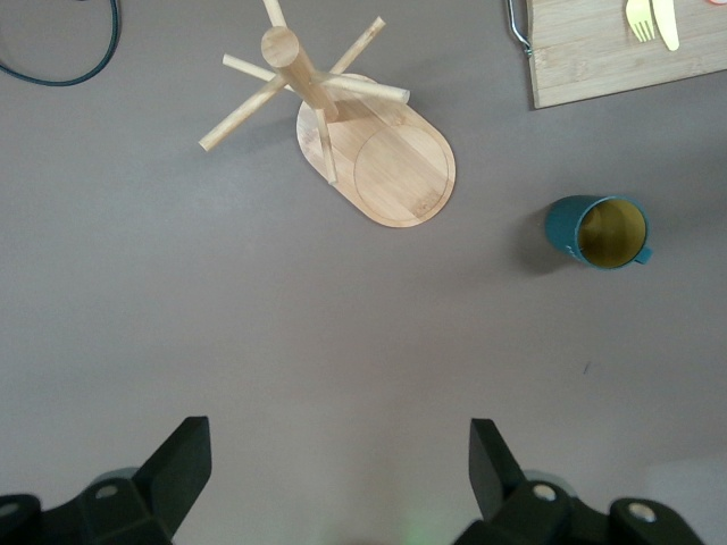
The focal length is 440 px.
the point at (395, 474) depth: 0.663 metres
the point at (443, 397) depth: 0.634 metres
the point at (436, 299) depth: 0.603 metres
